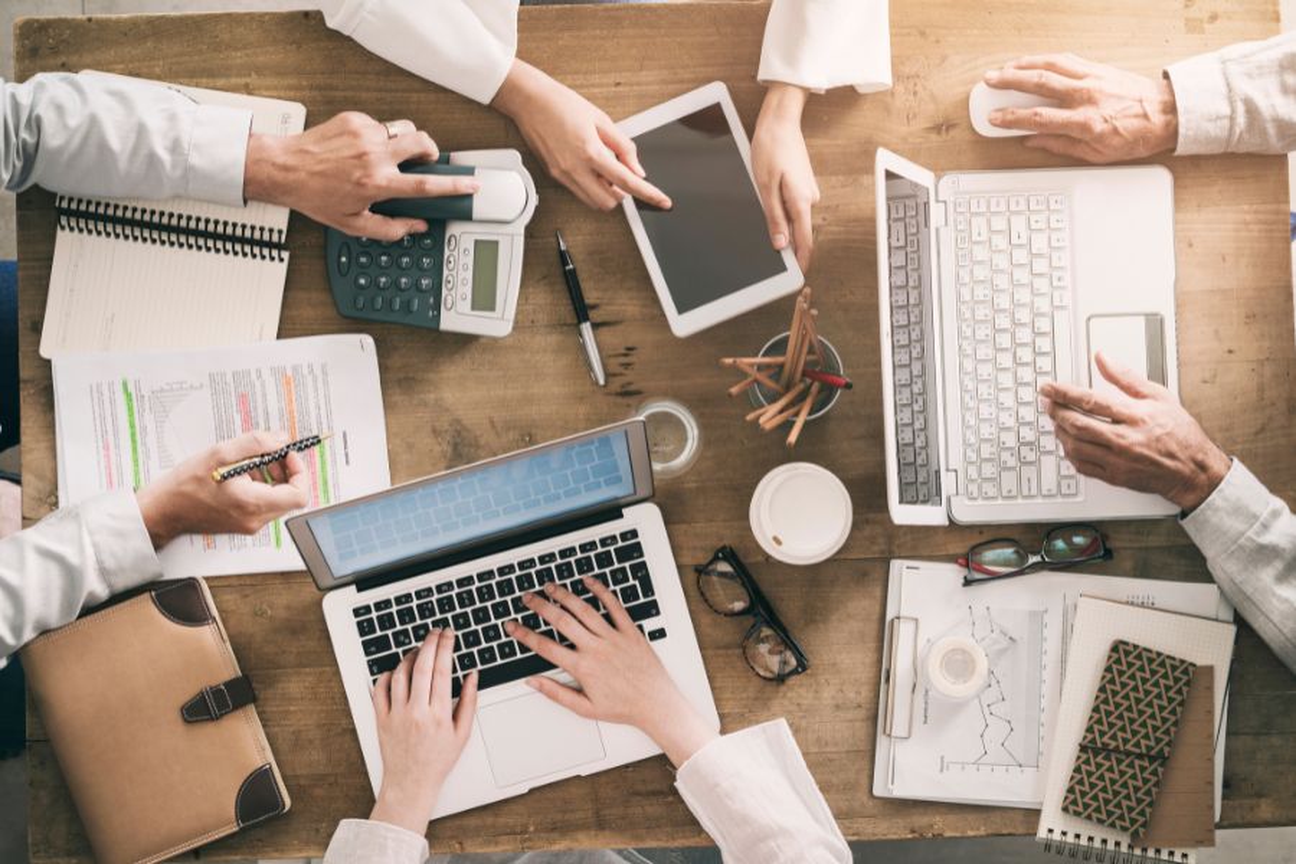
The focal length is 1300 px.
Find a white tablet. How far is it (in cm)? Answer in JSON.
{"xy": [703, 213], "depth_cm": 120.6}
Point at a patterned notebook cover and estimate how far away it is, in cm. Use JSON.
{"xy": [1128, 738], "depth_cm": 117.4}
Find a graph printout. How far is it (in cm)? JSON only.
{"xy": [209, 411], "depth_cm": 121.0}
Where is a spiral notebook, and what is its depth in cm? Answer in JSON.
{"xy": [170, 264], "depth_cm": 121.6}
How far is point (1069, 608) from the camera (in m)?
1.209
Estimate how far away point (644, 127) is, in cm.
121.7
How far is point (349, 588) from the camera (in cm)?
120.0
